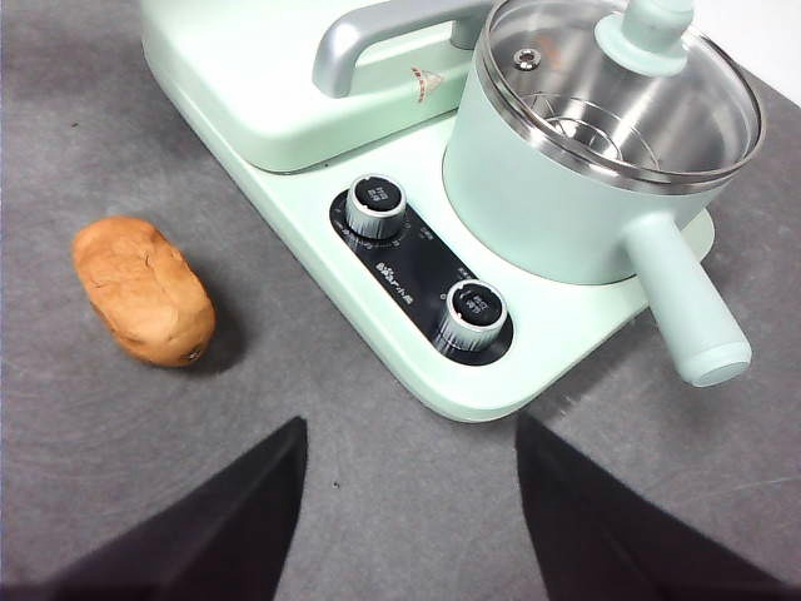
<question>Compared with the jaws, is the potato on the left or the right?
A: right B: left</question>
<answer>B</answer>
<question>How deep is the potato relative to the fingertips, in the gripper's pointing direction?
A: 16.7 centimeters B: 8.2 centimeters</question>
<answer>A</answer>
